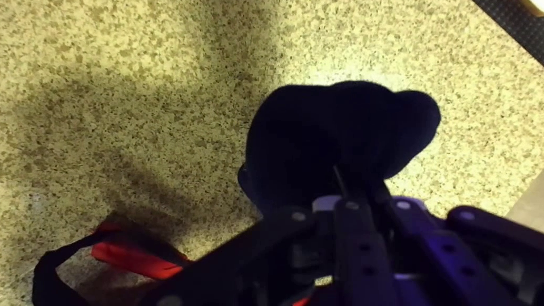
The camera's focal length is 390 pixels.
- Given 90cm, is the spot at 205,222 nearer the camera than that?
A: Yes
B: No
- A
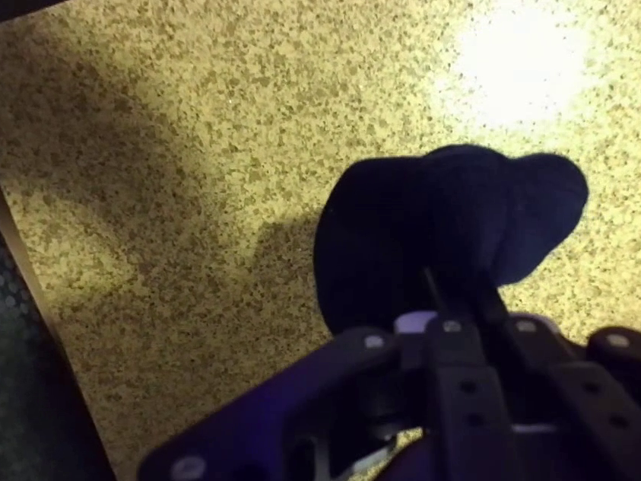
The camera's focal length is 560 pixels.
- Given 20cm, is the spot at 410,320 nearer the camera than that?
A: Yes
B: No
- A
